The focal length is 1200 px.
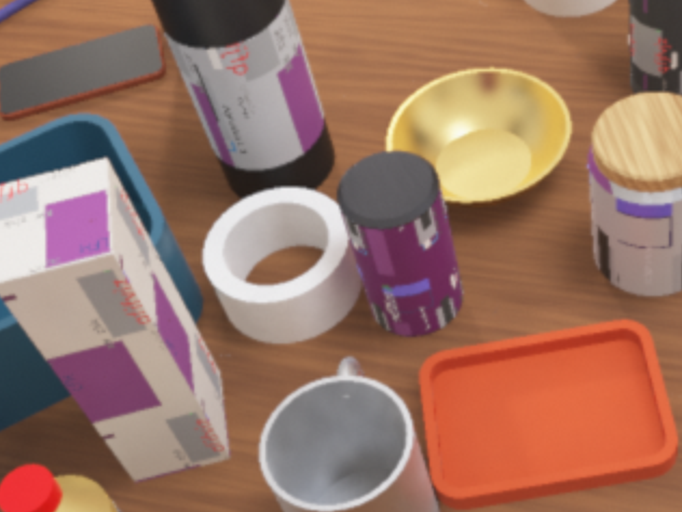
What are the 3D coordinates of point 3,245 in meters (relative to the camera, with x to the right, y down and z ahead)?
(-0.177, -0.005, 0.659)

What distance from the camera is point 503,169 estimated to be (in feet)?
2.98

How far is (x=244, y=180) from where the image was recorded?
925mm

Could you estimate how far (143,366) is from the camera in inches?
28.04

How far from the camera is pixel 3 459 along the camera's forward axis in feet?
2.75

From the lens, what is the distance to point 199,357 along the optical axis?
0.79 meters

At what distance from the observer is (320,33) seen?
105.8 centimetres

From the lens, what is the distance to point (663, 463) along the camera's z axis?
71.2cm

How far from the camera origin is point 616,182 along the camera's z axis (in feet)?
2.42

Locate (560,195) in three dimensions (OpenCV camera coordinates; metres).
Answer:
(0.163, -0.045, 0.885)

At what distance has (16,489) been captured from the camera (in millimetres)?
654

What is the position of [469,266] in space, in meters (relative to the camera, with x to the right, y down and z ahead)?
(0.093, 0.008, 0.860)
